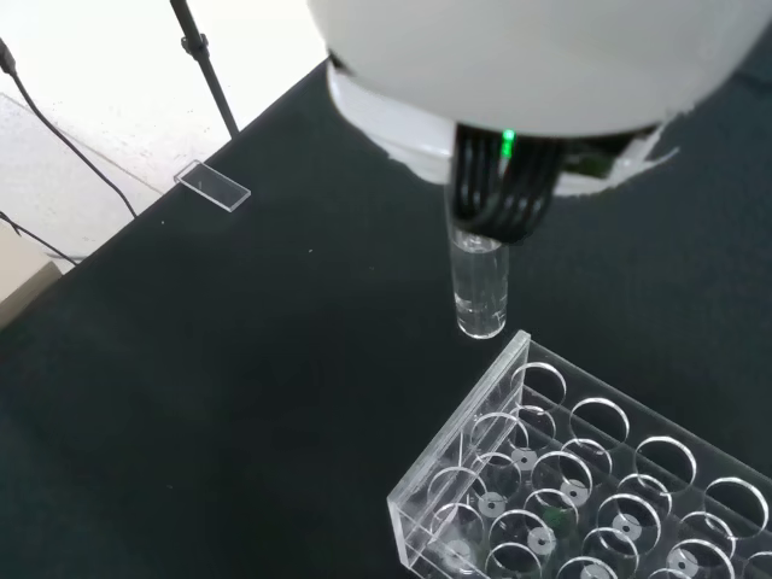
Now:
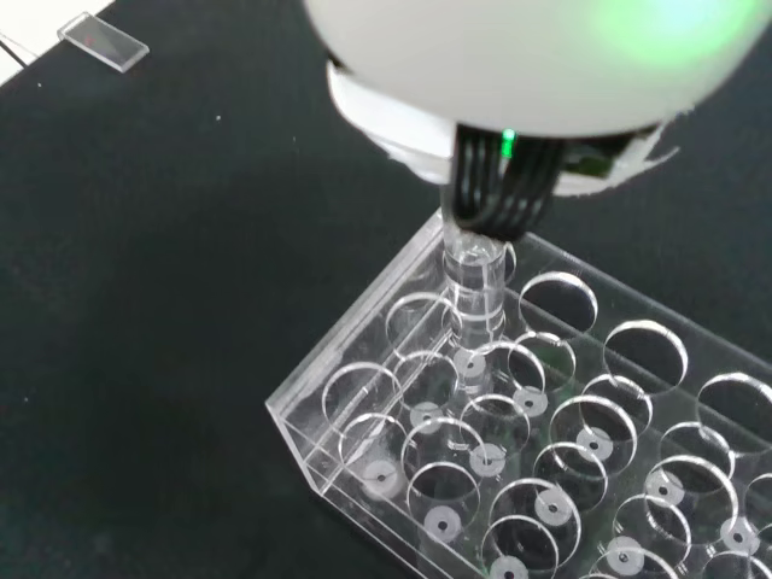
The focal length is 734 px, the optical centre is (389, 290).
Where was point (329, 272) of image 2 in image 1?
[406, 381]
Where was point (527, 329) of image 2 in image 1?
[574, 436]
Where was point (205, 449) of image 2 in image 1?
[314, 528]
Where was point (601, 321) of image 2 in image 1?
[632, 434]
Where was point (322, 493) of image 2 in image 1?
[410, 566]
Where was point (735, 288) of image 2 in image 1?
[736, 398]
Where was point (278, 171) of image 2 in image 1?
[360, 296]
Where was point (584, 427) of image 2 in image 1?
[618, 514]
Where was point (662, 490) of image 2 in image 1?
[681, 564]
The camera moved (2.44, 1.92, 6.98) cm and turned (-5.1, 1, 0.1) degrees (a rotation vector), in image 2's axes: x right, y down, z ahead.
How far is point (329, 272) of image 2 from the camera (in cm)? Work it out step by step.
Match in image 1: (406, 381)
Lens distortion: small
Without the rotation = (406, 381) rotated by (5.1, -1, -0.1) degrees = (393, 315)
Shift in x = 393 − 329 = 64 px
Pixels from centre = 393 − 389 = 4 px
Depth = (focal length × move right − pixels from centre × move ahead) / shift = (734 × 2.44 − 4 × 6.98) / 64 = (1790.96 − 27.92) / 64 = 1763.04 / 64 = 27.5 cm
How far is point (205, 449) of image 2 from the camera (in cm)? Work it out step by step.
Match in image 1: (314, 528)
Lens distortion: small
Without the rotation = (314, 528) rotated by (5.1, -1, -0.1) degrees = (303, 458)
Shift in x = 303 − 205 = 98 px
Pixels from centre = 303 − 389 = -86 px
Depth = (focal length × move right − pixels from centre × move ahead) / shift = (734 × 2.44 − (-86) × 6.98) / 98 = (1790.96 − (-600.28)) / 98 = 2391.24 / 98 = 24.4 cm
